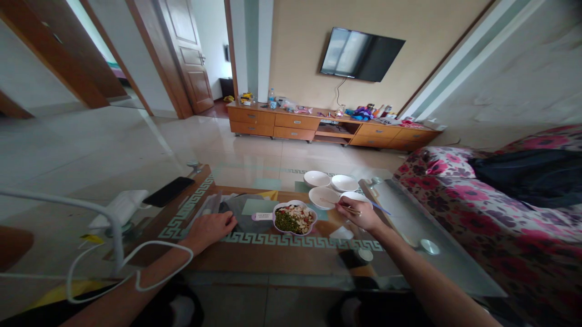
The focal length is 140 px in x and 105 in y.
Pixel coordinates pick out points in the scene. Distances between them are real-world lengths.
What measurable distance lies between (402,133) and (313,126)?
120.7 cm

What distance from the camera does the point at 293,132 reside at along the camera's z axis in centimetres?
177.4

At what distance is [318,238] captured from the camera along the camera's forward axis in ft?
1.457

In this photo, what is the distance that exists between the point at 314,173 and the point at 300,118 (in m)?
1.256

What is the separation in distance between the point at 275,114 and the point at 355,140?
3.680 ft

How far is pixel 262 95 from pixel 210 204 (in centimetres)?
176.3

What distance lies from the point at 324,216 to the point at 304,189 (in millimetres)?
165

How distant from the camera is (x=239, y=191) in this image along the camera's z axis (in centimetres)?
98.0

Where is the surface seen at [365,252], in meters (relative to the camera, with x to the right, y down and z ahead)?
(0.291, 0.445, 0.535)

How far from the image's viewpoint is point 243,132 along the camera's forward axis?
179.5cm

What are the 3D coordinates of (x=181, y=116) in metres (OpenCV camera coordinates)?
(-1.649, -0.976, 2.179)

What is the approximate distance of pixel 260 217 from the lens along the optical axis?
434 millimetres

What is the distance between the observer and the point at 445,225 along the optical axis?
91.4cm

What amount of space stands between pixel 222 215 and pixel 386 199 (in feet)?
4.078

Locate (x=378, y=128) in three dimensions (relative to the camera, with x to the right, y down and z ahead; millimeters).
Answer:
(1119, -594, 1762)

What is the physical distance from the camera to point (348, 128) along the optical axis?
2062 millimetres

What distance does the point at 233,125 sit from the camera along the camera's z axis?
1.736 metres

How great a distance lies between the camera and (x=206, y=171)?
0.778 m
